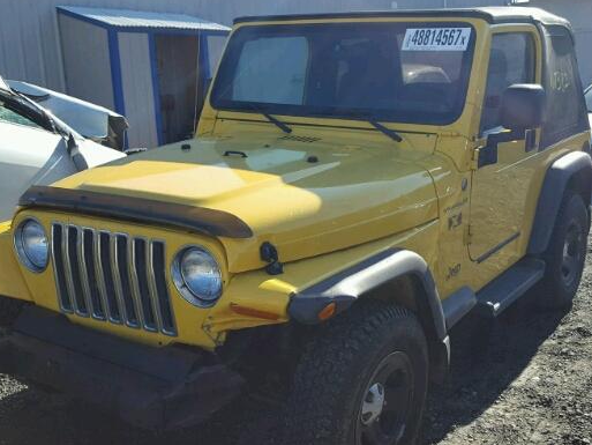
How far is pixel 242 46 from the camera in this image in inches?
169

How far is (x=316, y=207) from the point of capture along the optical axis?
2.80 meters

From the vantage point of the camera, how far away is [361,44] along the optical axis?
3.84 meters

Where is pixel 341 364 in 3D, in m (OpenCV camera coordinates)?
(0.16, 0.52, 2.58)

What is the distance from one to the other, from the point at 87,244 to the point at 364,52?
1868mm

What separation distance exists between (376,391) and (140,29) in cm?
868

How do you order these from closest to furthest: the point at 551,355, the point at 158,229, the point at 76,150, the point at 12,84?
the point at 158,229 < the point at 551,355 < the point at 76,150 < the point at 12,84

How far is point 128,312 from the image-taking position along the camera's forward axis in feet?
8.91

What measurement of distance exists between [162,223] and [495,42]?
2.19 m

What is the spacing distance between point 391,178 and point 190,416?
1.40 m

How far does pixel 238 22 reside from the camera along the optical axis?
14.4 feet

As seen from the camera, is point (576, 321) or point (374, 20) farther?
point (576, 321)

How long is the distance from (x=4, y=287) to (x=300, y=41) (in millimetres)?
2109

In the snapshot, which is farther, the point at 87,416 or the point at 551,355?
the point at 551,355

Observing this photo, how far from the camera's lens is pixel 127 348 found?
106 inches

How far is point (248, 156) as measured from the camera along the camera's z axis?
11.3ft

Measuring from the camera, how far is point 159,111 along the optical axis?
458 inches

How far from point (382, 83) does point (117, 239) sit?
1756 millimetres

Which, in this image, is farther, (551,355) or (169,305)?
(551,355)

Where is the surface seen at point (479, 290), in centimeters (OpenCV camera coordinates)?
(103, 38, 396)

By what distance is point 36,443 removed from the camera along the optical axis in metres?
3.31

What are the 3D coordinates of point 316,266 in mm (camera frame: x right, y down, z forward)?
(78, 165, 2642)

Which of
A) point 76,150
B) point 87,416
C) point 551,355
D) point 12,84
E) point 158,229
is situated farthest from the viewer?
point 12,84
